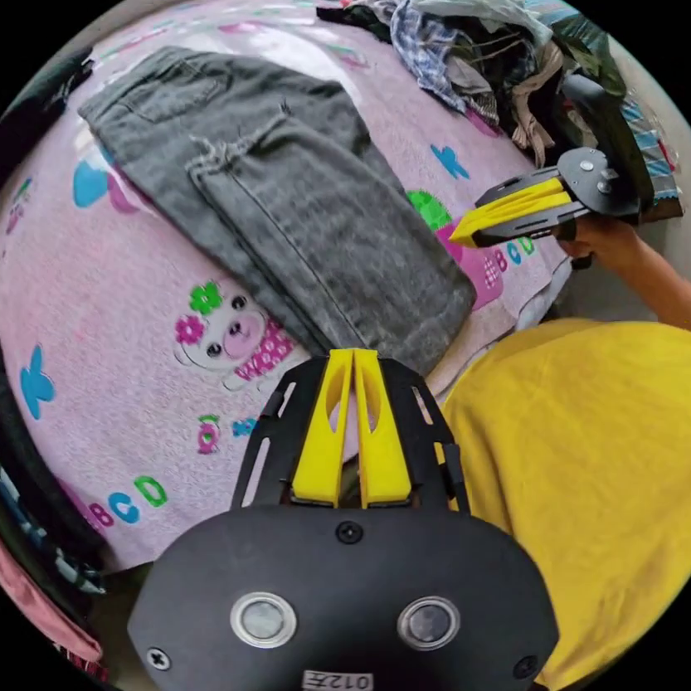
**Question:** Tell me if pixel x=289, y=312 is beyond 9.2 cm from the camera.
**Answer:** yes

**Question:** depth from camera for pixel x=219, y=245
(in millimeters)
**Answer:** 184

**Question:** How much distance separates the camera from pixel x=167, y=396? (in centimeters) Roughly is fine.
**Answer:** 19

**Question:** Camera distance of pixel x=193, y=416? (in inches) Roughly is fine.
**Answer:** 8

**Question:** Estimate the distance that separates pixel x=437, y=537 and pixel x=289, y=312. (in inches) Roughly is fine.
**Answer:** 8

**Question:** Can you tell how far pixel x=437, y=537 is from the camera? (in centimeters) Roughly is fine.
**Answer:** 4

